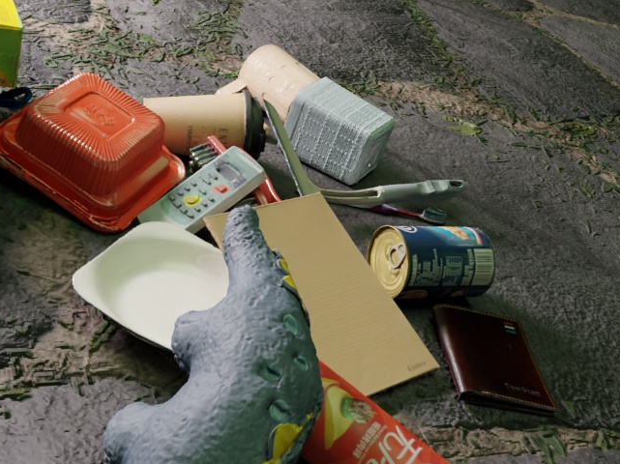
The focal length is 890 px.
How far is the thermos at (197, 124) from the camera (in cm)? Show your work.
Edges: (143, 100), (263, 149)
Physical size across the view ≈ 15.5 cm
Size in pixels = sqrt((263 - 143)^2 + (149 - 100)^2) = 130 px
Distance from the camera = focal length * physical size / size in pixels = 890 * 15.5 / 130 = 106.1 cm
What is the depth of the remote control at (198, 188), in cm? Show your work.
Edges: (141, 222), (243, 150)
Physical size across the view ≈ 12.9 cm
Size in pixels = sqrt((243 - 141)^2 + (222 - 150)^2) = 125 px
Distance from the camera = focal length * physical size / size in pixels = 890 * 12.9 / 125 = 91.8 cm
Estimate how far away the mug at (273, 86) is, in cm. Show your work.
Edges: (215, 92), (318, 78)
Physical size across the view ≈ 14.0 cm
Size in pixels = sqrt((318 - 215)^2 + (92 - 78)^2) = 104 px
Distance from the camera = focal length * physical size / size in pixels = 890 * 14.0 / 104 = 119.8 cm
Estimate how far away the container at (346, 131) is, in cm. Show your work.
Edges: (289, 105), (379, 160)
Physical size across the view ≈ 13.3 cm
Size in pixels = sqrt((379 - 289)^2 + (160 - 105)^2) = 105 px
Distance from the camera = focal length * physical size / size in pixels = 890 * 13.3 / 105 = 112.7 cm
